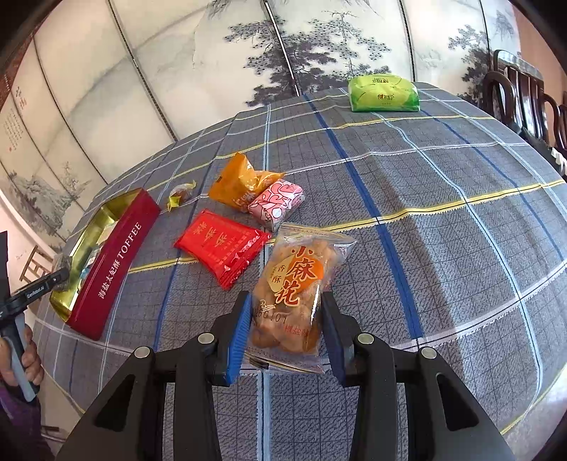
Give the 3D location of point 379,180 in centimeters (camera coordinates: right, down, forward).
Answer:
(10.1, -6.4, 21.1)

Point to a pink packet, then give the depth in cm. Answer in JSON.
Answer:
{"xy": [276, 202], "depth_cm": 19.7}

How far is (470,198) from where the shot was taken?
0.160 meters

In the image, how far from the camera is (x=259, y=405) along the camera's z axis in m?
0.114

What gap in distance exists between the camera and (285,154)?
0.301m

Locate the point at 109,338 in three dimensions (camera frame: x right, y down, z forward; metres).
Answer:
(-0.210, 0.118, 0.179)

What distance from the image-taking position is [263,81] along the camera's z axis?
0.587 metres

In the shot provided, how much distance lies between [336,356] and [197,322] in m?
0.135

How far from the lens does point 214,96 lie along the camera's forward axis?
2.021 ft

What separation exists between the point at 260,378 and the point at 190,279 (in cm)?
12.0

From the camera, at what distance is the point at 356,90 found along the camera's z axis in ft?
1.029

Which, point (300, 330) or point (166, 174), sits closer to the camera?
point (300, 330)

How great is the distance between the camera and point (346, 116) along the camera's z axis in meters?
0.339

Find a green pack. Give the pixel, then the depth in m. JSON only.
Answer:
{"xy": [383, 94], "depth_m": 0.300}

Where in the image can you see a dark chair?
[524,92]

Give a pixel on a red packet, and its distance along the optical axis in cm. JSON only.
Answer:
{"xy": [220, 244], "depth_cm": 20.1}

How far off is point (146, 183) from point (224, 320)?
0.497 m

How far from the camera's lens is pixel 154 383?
53 millimetres

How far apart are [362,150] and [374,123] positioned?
0.102 meters

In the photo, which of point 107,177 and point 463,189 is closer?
point 463,189

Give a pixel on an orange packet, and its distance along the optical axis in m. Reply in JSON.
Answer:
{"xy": [241, 181], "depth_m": 0.211}

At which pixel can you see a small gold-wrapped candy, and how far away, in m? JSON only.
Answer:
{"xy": [180, 195], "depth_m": 0.290}

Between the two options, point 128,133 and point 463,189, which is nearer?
point 463,189
